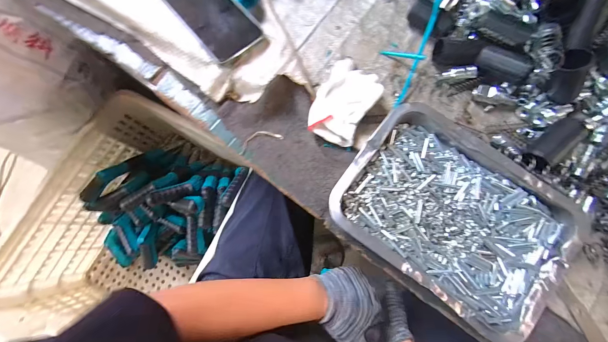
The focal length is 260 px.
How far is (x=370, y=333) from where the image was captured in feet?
1.234

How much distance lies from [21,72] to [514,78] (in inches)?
30.94

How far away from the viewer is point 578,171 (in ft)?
1.066

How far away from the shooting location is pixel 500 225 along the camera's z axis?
1.030 ft

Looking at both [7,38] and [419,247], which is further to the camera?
[7,38]

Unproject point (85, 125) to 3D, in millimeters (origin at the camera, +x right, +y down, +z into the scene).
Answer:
(-533, -112, 638)

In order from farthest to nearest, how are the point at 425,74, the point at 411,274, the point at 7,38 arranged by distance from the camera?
1. the point at 7,38
2. the point at 425,74
3. the point at 411,274

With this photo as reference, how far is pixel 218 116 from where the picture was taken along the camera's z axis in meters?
0.361

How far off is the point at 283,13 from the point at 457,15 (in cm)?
25.3

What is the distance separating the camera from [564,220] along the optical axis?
0.306 meters

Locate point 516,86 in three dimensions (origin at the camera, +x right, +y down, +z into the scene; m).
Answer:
(0.286, -0.114, 0.352)

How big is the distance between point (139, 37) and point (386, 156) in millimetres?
389

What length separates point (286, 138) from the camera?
352 mm

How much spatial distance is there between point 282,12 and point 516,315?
0.492 metres

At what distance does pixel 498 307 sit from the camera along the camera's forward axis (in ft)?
0.957

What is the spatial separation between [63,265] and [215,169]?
0.508 metres

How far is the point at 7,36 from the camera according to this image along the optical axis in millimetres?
432

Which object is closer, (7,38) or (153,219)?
(7,38)

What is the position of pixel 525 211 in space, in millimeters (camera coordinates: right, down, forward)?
(264, 48, 311)

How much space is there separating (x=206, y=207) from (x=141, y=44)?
380 mm

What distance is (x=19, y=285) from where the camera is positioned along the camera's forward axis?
653 mm

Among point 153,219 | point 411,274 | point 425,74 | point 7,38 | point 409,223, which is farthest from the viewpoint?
point 153,219

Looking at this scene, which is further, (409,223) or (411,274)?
(409,223)
